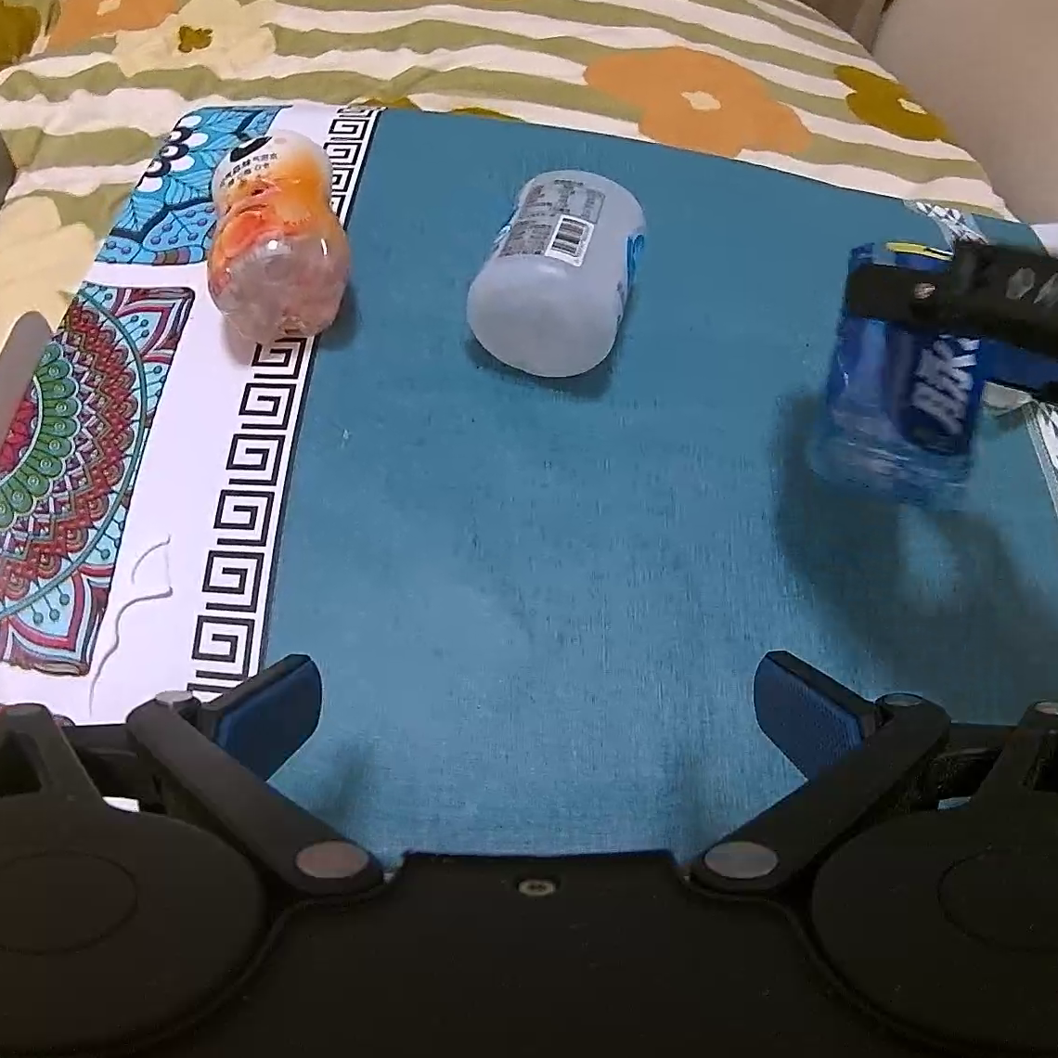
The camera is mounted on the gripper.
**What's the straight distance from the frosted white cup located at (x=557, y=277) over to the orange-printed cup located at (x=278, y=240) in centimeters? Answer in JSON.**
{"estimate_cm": 10.6}

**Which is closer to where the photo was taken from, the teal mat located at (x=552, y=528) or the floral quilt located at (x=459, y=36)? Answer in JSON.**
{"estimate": "teal mat"}

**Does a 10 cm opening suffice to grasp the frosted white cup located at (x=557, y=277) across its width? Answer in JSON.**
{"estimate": true}

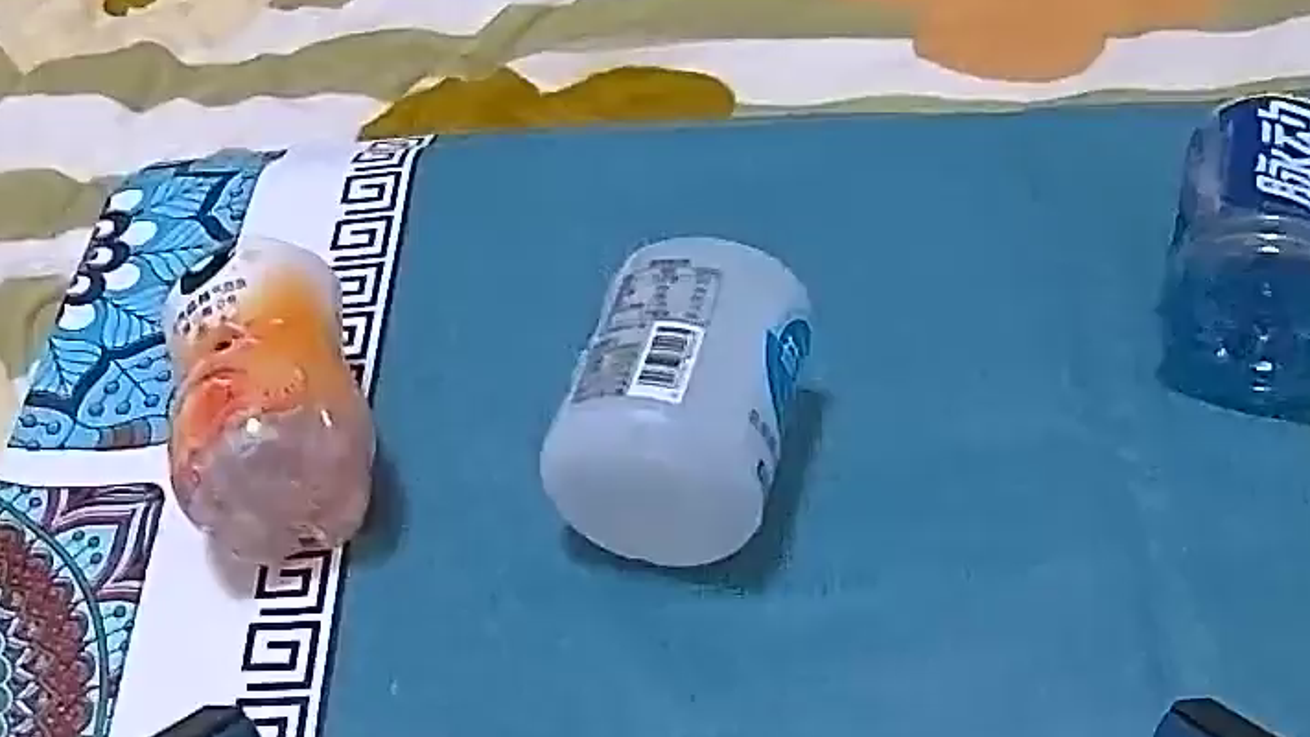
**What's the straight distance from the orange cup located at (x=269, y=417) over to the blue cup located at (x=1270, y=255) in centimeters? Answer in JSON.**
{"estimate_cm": 28.2}

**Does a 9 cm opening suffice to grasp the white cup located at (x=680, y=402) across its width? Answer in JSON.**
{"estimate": true}

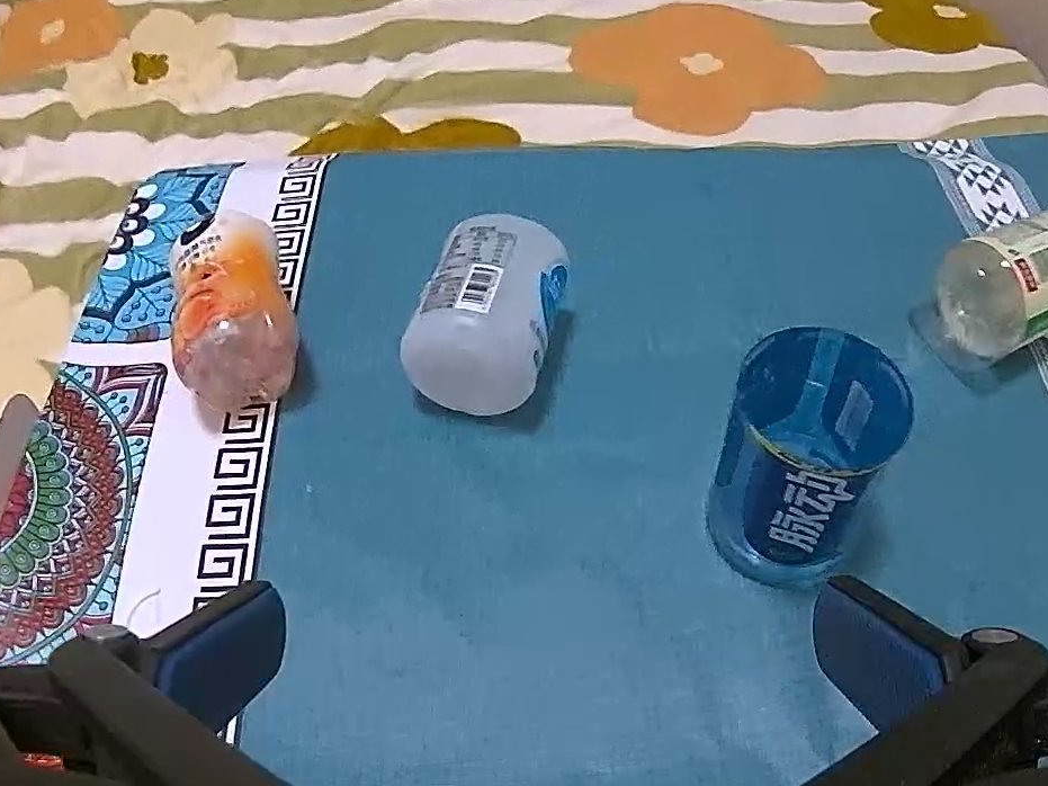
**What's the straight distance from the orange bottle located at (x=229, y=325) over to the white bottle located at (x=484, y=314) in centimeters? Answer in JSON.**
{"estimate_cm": 11.2}

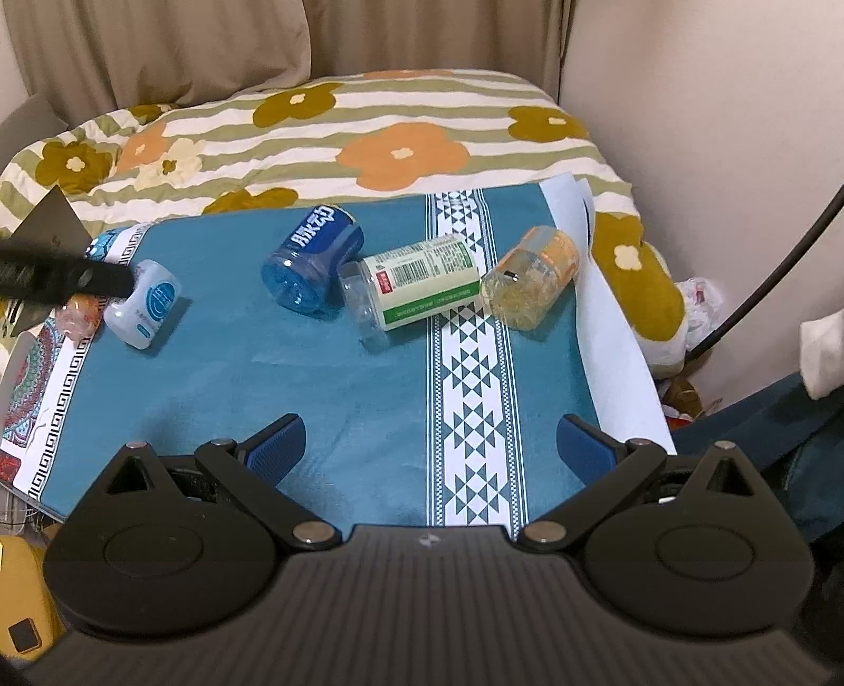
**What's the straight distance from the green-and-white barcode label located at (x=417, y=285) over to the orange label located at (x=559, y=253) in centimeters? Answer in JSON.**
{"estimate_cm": 12.5}

